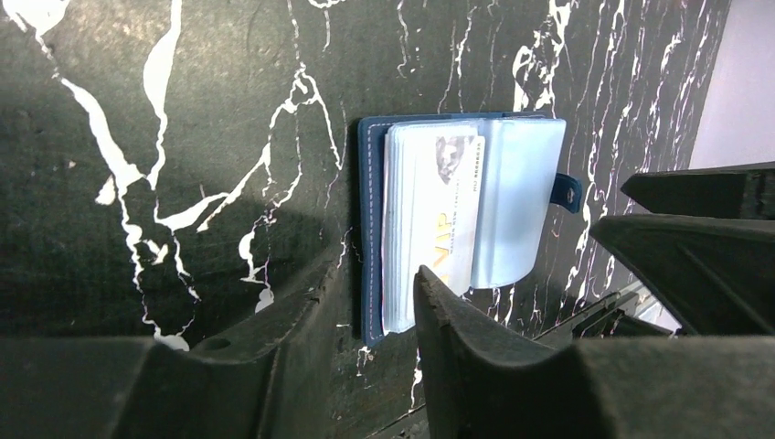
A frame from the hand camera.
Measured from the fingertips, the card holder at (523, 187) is 11.5 centimetres away.
